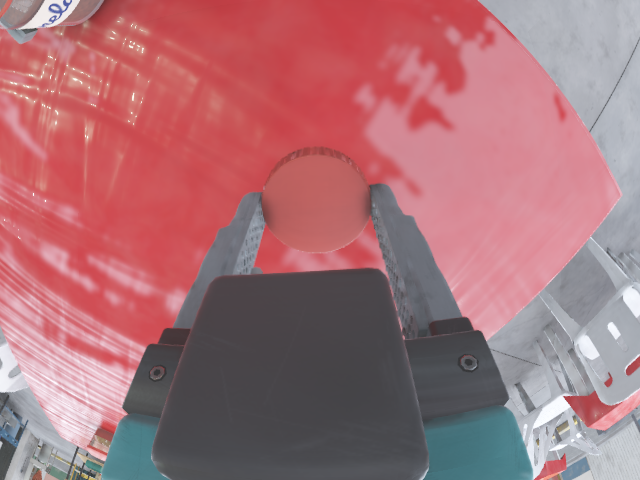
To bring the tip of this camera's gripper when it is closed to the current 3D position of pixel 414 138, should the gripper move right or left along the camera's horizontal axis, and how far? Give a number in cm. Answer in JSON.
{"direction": "right", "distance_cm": 7.4}

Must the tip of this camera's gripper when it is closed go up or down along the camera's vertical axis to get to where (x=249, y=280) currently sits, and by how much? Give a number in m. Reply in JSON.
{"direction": "down", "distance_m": 0.028}

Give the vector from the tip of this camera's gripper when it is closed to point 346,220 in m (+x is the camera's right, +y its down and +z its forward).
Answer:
(0.016, 0.011, -0.005)

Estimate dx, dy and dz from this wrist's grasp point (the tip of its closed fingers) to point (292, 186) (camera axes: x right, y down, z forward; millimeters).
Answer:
(-12, -5, -16)

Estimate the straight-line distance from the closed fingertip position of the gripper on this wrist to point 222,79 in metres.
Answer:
0.121

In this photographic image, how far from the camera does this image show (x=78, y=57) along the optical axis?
170mm

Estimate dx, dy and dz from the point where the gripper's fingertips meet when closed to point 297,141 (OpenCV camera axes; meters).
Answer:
(-0.015, -0.053, 0.056)

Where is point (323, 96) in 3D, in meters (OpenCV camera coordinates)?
(0.002, -0.103, 0.204)

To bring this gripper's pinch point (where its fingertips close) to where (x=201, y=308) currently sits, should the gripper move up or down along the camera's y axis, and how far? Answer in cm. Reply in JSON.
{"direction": "down", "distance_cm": 3.2}

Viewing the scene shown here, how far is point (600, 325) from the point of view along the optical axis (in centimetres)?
84.9

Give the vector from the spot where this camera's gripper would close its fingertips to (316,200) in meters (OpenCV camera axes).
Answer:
(0.000, 0.001, -0.012)

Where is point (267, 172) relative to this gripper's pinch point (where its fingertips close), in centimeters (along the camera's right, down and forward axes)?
(-4.0, -3.2, 6.9)

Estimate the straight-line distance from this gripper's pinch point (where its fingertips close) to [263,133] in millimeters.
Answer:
88

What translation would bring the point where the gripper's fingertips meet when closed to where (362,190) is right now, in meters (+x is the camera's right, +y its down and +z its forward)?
(0.023, -0.004, -0.015)

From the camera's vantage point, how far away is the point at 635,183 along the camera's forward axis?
98.1 centimetres

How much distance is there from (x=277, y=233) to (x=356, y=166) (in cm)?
5.5

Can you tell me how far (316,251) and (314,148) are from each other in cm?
5.7

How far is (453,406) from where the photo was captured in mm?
48

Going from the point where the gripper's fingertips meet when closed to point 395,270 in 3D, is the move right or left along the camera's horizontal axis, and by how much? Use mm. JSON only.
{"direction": "right", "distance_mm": 28}

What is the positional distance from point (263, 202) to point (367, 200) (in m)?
0.053
